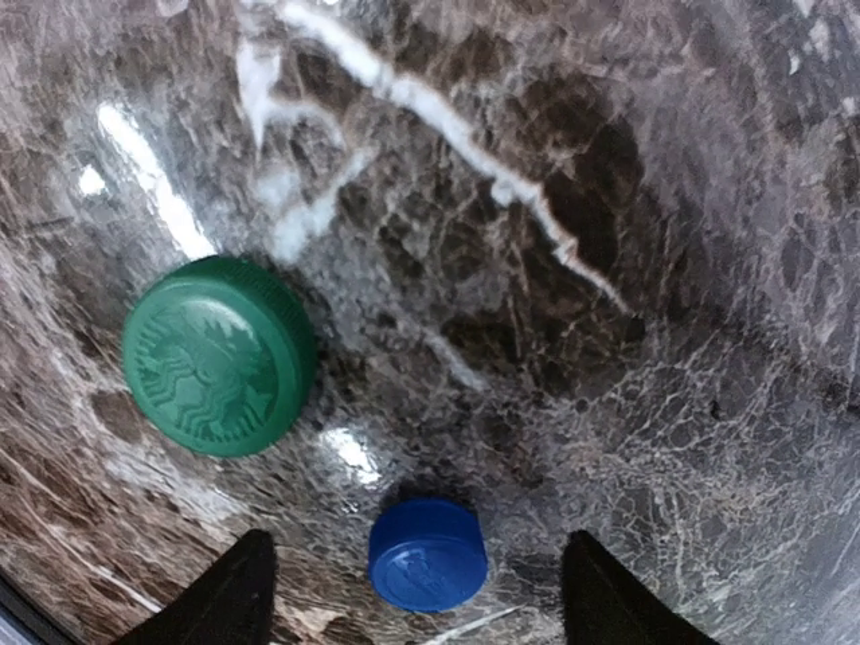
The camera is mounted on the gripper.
An arrow in the image starts at the dark blue cap at pixel 427,556 and ends at the green cap at pixel 219,352. Ignoring vertical movement, which way does it point, left or right? Answer: Left
Is it accurate to tell a viewer of this photo that the dark blue cap at pixel 427,556 sits on the left side of the green cap at pixel 219,352? Answer: No
